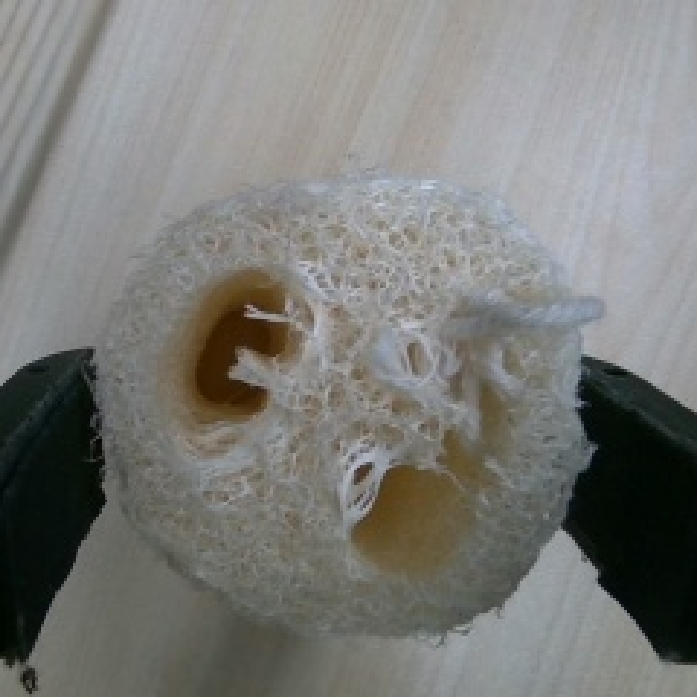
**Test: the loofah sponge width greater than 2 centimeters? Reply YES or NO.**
YES.

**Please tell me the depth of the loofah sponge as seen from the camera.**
Approx. 7.9 centimeters.

